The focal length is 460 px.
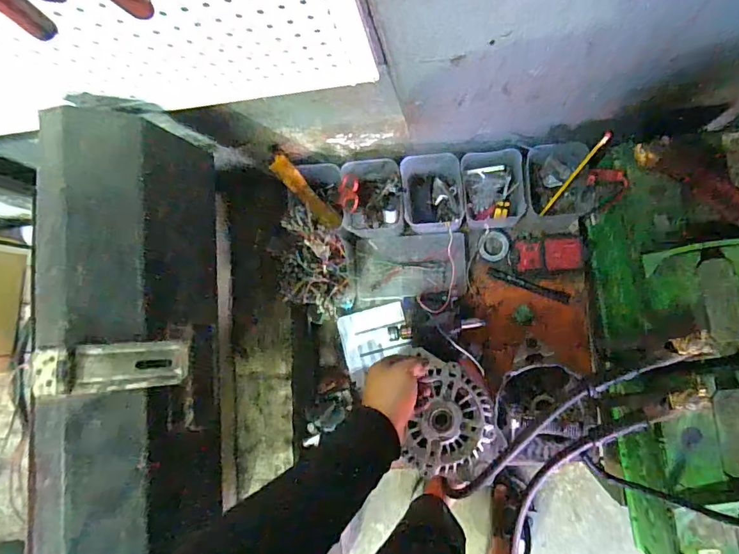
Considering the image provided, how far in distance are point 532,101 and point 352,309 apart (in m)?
0.41

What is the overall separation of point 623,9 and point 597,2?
31 mm

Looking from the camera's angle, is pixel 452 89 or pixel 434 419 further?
pixel 434 419

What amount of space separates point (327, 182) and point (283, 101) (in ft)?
0.66

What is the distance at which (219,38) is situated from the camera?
0.37 meters

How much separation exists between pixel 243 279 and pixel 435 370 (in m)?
0.32

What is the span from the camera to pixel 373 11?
1.237 ft

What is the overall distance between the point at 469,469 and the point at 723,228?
0.44m

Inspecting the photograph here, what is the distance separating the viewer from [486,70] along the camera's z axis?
1.508 feet

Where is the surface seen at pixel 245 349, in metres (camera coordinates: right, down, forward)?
(-0.183, 0.109, 0.713)

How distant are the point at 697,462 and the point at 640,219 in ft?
0.99

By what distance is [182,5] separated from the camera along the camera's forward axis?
12.95 inches

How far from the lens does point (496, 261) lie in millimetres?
707

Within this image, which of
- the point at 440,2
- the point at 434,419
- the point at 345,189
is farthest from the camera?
the point at 345,189

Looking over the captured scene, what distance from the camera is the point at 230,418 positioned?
701 mm

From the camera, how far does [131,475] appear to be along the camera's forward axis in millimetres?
411

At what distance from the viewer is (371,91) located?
526 mm

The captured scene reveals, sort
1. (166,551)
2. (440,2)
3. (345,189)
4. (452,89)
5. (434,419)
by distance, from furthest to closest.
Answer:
(345,189) → (434,419) → (452,89) → (166,551) → (440,2)

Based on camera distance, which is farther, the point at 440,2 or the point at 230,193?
the point at 230,193

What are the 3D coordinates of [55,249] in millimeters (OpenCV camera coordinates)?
(-257, -23, 411)

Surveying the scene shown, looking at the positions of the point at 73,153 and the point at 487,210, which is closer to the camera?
the point at 73,153

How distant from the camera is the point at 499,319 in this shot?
707 mm

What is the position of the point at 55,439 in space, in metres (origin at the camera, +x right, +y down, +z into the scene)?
(-0.243, 0.127, 0.388)
